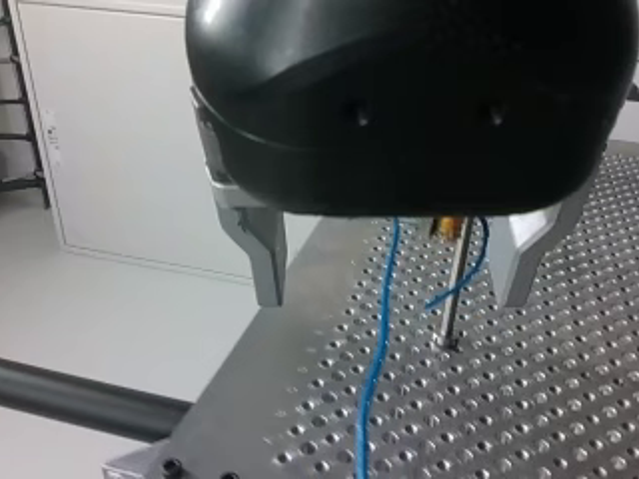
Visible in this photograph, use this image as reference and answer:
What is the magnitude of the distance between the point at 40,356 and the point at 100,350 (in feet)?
0.42

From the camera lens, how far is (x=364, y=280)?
473 millimetres

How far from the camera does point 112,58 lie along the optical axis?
1.48m

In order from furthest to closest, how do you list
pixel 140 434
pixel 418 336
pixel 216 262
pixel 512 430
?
pixel 216 262, pixel 418 336, pixel 140 434, pixel 512 430

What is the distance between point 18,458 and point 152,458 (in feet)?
3.33

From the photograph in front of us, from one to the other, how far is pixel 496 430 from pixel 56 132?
1.55m

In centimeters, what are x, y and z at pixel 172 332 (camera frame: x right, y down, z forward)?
(-36.1, 22.9, 150.7)

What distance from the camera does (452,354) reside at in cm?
39.6

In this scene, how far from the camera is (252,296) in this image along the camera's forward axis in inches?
65.65

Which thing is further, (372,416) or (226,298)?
(226,298)

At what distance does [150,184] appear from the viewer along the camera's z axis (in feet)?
5.35

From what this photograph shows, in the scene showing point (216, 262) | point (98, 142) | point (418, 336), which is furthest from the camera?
point (216, 262)

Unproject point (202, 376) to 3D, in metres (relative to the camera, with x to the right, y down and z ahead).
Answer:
(-0.264, 0.310, 1.376)

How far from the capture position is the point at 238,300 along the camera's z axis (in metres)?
1.64

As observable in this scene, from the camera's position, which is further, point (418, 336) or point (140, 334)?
point (140, 334)

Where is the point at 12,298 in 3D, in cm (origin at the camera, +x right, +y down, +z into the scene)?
(-79.2, 15.3, 160.6)

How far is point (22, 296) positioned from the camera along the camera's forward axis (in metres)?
1.62

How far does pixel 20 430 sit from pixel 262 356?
3.481 feet

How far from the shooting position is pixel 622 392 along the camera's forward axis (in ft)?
1.21

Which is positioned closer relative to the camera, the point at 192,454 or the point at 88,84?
the point at 192,454

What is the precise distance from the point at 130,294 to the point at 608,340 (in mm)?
1417

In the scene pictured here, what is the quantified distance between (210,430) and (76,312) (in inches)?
53.39

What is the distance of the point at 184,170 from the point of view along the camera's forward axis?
1586 mm
